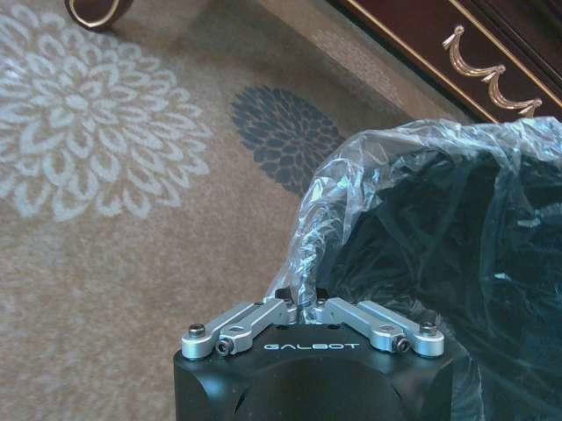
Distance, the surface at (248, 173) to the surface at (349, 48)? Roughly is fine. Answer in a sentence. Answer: The vector from the surface at (248, 173) to the surface at (349, 48) has a length of 1019 mm.
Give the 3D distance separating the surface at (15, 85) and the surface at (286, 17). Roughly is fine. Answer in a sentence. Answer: The actual distance between the surface at (15, 85) and the surface at (286, 17) is close to 970 mm.
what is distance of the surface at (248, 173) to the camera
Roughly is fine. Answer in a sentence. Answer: Relative to the camera, the surface at (248, 173) sits at a depth of 677 mm.
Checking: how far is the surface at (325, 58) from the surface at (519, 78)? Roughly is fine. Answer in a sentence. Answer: The vector from the surface at (325, 58) to the surface at (519, 78) has a length of 725 mm.
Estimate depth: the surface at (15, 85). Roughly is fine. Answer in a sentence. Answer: The camera sees the surface at (15, 85) at a depth of 502 mm.
